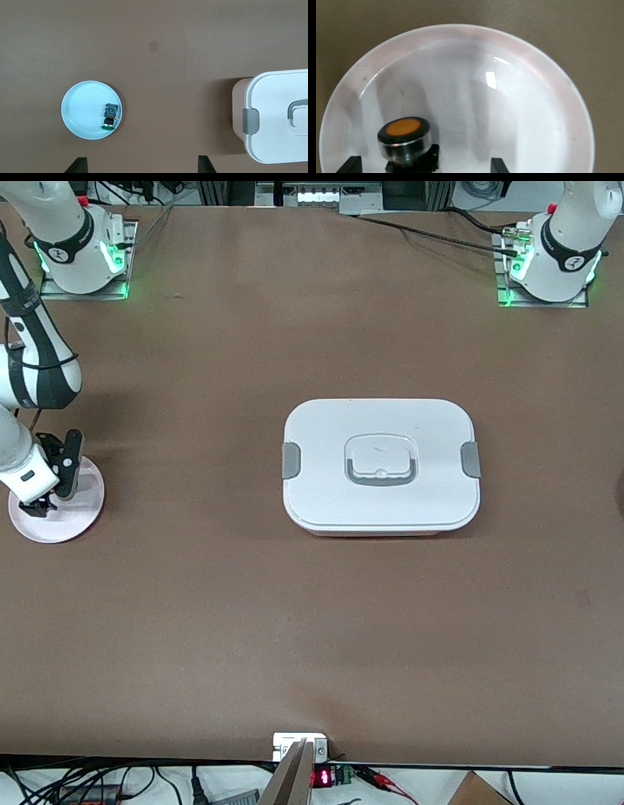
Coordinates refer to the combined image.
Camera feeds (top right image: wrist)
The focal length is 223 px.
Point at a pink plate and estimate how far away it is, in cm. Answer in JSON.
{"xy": [516, 93], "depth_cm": 15.2}
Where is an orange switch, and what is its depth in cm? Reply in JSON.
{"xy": [408, 165], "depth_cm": 13.9}
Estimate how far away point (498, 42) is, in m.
0.14
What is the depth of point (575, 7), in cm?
14.2
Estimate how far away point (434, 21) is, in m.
0.15
